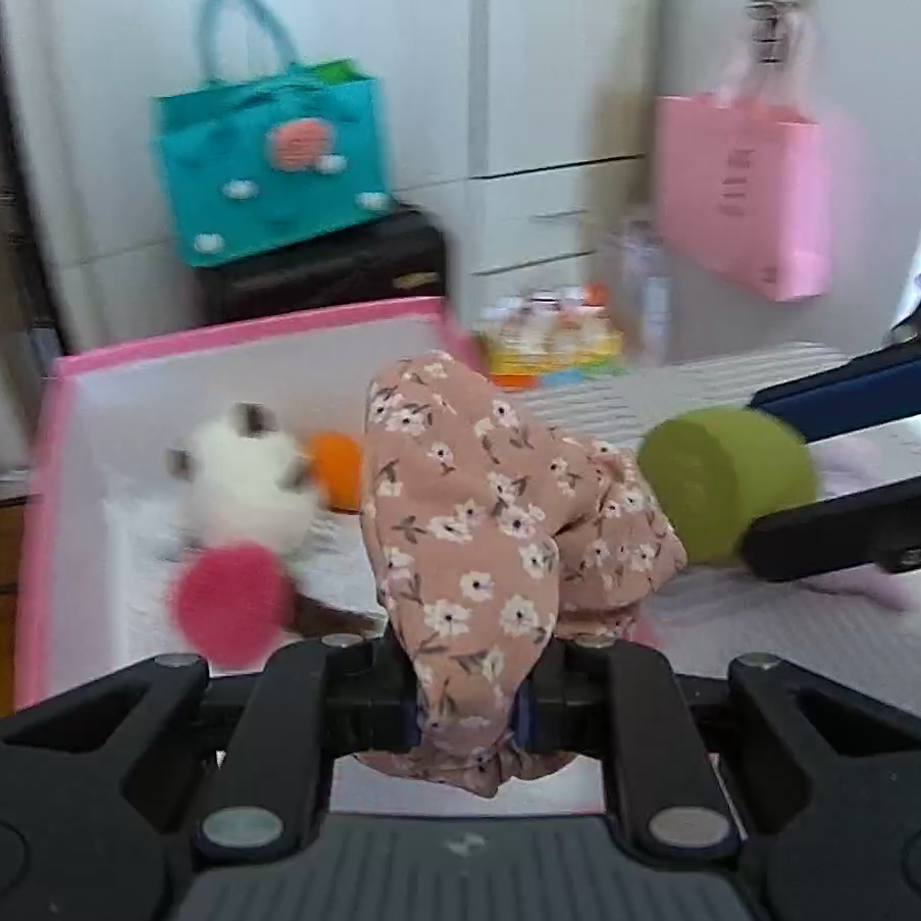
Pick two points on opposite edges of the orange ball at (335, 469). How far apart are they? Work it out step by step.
Actual size ≈ 4.3 cm
Edges: (335, 431), (335, 510)
Size in pixels = 510 − 431 = 79 px
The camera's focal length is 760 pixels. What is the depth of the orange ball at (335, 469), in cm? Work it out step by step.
Distance from the camera = focal length × actual size ÷ size in pixels = 760 × 4.3 ÷ 79 = 41.4 cm
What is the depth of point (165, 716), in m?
0.080
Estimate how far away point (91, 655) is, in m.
0.295
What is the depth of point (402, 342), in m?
0.411
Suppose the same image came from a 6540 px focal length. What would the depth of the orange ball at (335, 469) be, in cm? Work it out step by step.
Distance from the camera = focal length × actual size ÷ size in pixels = 6540 × 4.3 ÷ 79 = 356.0 cm
